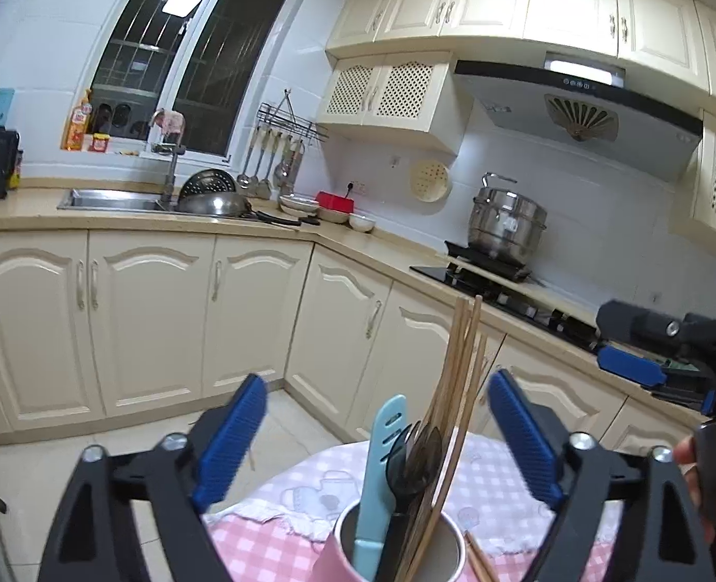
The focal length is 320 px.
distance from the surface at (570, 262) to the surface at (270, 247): 122.9 centimeters.
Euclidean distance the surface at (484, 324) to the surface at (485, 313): 3.2 centimeters.
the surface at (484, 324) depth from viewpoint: 84.9 centimeters.
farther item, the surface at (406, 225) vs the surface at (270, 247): The surface at (406, 225).
